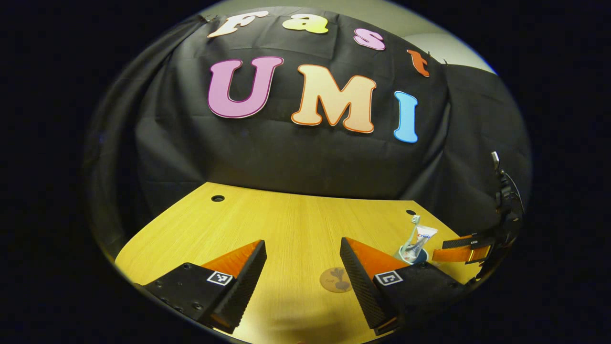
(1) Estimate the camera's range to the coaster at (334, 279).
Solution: Roughly 238 mm.
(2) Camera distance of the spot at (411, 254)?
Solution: The camera is 218 mm from the spot at (411, 254).
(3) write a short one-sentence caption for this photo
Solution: a fisheye view of an open gripper over a wooden table, with colorful letters on a black backdrop.
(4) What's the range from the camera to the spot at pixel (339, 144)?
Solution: It's 568 mm away.
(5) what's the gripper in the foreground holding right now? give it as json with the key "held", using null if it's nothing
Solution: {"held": null}
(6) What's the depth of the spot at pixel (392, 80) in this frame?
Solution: About 482 mm.
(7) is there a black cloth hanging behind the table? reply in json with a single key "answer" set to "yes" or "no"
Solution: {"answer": "yes"}
